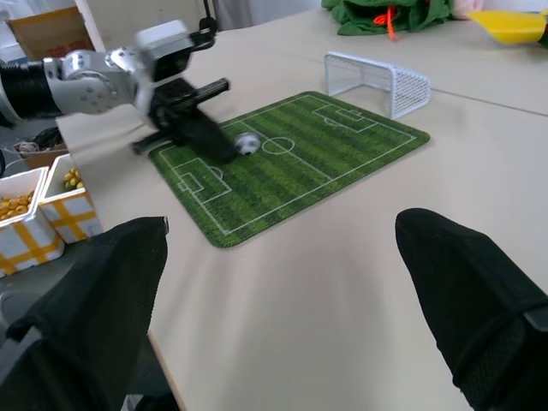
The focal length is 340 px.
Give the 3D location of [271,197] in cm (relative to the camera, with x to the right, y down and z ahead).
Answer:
(0.1, -0.5, 27.9)

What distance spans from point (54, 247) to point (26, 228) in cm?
12.0

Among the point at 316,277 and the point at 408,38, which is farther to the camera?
the point at 408,38

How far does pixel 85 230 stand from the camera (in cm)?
133.1

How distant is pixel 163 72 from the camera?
0.336 metres

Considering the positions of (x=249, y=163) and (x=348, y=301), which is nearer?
(x=348, y=301)

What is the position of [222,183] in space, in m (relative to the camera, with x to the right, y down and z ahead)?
(-0.043, -0.018, 0.304)

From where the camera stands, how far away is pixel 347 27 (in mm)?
660

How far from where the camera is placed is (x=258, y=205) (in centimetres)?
27.2

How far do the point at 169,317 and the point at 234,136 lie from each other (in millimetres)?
225

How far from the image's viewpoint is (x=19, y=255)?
4.045 feet

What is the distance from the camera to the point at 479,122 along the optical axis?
33.0 centimetres

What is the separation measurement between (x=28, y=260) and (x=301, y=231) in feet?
4.559

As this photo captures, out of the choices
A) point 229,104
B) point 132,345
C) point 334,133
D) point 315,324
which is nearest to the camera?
point 132,345

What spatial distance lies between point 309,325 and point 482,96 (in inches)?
13.51

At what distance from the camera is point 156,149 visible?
37.3cm

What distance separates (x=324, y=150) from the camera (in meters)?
0.326

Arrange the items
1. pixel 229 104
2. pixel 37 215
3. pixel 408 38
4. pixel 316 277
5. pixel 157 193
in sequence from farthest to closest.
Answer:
pixel 37 215 → pixel 408 38 → pixel 229 104 → pixel 157 193 → pixel 316 277

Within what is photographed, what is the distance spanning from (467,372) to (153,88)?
0.356 metres

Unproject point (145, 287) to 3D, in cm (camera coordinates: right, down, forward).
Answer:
(-3.1, 2.1, 8.3)

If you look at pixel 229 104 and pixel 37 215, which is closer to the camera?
pixel 229 104

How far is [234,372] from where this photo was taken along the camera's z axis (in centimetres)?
16.9

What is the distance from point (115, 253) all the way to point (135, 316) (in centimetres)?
1.8
